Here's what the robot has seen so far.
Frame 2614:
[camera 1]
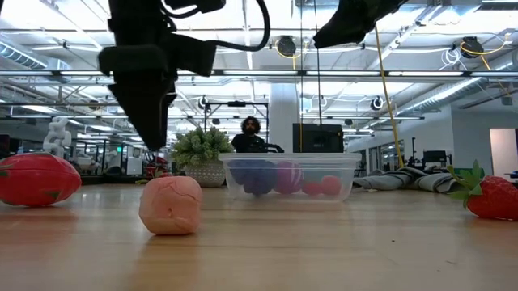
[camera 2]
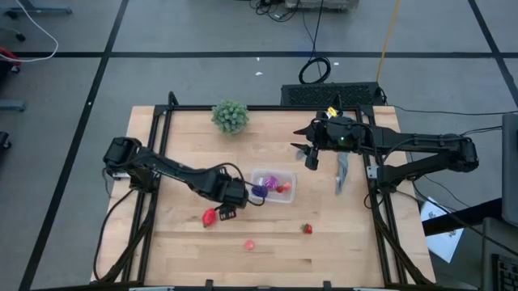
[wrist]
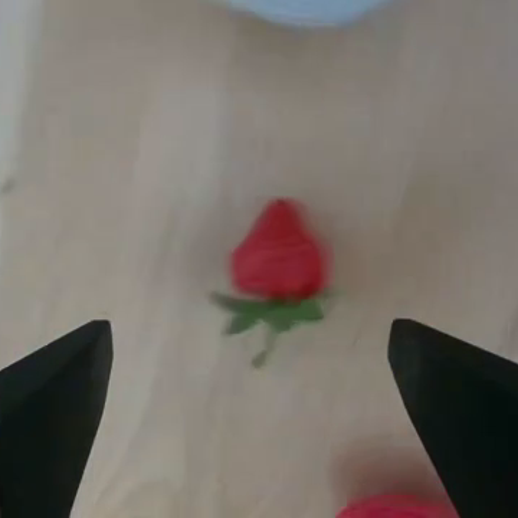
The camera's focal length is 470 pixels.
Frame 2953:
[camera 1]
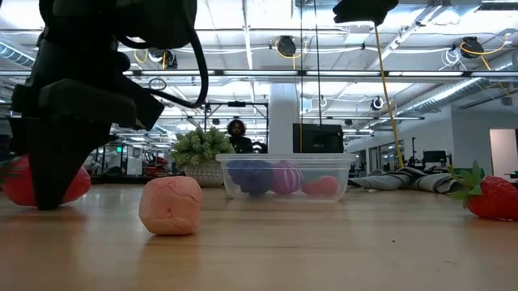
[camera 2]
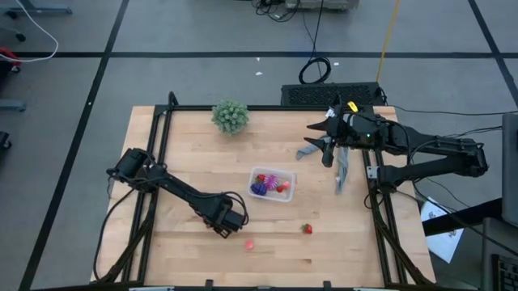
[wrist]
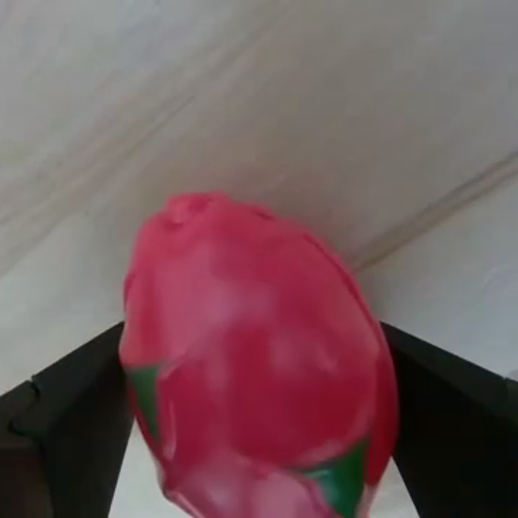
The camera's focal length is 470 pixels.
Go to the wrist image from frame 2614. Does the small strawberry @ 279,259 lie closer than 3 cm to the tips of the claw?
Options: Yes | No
No
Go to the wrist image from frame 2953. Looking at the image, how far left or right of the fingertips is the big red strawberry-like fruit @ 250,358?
Left by 0.4 cm
